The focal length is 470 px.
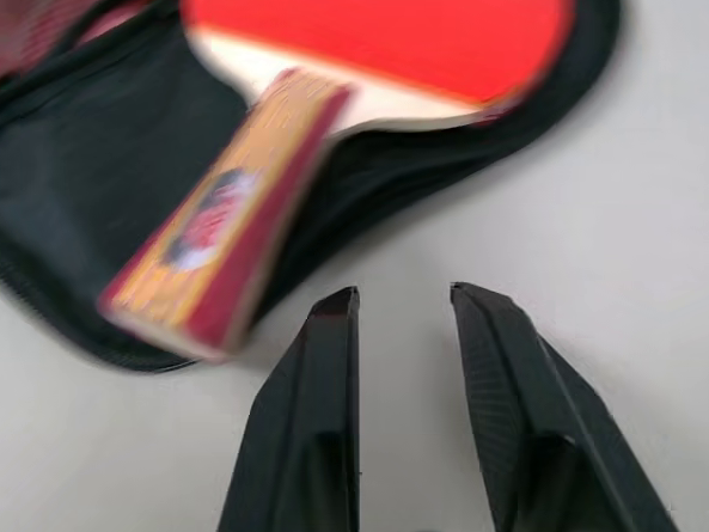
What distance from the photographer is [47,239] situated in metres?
0.146

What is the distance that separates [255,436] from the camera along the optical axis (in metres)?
0.063

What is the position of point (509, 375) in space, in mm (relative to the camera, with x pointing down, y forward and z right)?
(15, 66, 22)

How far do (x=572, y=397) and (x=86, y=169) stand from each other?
0.534 ft

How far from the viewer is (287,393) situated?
0.222 ft

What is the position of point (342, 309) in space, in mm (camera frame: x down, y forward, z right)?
(8, 83, -2)

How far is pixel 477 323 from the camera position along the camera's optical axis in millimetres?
81

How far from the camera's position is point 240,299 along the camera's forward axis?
119 mm

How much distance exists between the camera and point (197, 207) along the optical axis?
0.413 ft

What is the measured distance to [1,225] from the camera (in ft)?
0.487

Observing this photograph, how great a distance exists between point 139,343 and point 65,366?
2.4cm

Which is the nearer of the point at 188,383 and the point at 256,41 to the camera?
the point at 188,383

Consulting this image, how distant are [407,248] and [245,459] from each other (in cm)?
9.8

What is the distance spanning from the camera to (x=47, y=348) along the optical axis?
0.455 ft

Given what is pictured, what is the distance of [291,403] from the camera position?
2.60 inches

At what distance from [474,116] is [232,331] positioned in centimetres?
10.6

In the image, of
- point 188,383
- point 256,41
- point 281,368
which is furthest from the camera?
point 256,41

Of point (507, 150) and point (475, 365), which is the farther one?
point (507, 150)

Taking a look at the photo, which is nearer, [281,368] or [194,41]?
[281,368]

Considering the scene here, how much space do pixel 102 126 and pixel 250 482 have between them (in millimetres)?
157

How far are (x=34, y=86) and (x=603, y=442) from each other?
21.0 cm

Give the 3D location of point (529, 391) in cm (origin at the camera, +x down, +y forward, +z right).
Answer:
(1.7, 6.4, 2.4)

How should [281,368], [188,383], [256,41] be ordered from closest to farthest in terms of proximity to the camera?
[281,368] < [188,383] < [256,41]
